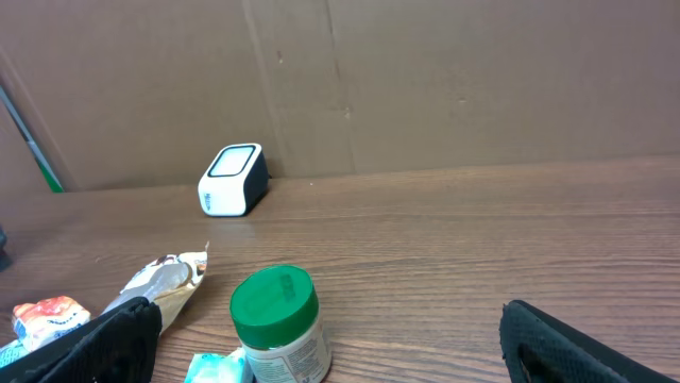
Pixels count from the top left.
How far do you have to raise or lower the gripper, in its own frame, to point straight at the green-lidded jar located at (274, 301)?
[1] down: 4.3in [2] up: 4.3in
1
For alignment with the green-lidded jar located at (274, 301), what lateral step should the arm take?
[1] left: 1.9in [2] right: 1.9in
1
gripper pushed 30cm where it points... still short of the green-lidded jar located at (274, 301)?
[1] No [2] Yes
1
